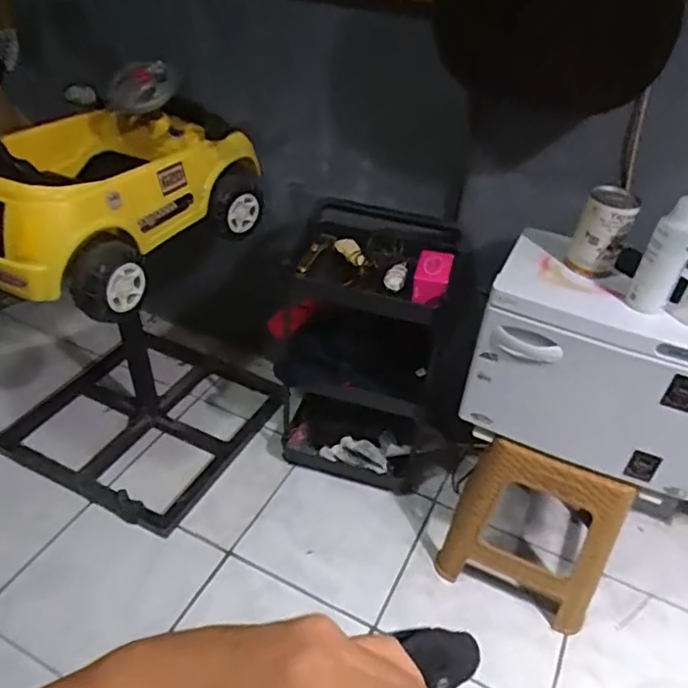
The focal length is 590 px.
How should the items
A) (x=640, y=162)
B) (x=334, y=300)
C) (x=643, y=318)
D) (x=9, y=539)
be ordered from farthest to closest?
(x=9, y=539)
(x=334, y=300)
(x=640, y=162)
(x=643, y=318)

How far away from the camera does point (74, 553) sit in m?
1.44

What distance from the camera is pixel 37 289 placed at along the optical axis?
1.08m

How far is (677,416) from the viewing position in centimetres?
99.0

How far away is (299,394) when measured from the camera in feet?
6.01

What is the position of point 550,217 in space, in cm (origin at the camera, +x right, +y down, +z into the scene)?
(44.7, -27.4, 127.4)

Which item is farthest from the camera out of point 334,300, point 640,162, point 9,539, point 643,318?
point 9,539

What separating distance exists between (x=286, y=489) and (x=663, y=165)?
114.7 centimetres

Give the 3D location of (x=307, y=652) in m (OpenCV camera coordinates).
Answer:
(-0.013, 0.112, 0.211)

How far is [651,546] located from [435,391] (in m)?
0.73

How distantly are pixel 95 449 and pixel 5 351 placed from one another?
592 millimetres

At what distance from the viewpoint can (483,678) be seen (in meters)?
1.25

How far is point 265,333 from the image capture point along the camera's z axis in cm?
168.3

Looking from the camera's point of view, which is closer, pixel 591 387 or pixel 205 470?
pixel 591 387

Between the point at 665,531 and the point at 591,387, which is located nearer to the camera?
the point at 591,387

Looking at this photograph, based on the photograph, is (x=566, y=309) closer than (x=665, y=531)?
Yes

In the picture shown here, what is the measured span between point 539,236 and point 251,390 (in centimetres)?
106.3

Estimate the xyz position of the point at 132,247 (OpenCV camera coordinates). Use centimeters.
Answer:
(-38.9, -17.8, 109.7)

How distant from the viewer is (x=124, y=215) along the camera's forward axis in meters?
1.15

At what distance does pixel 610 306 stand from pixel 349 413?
750mm

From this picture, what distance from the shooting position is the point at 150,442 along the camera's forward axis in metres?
1.69

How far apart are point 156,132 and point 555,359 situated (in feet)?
3.44

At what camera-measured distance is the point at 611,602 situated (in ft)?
4.60
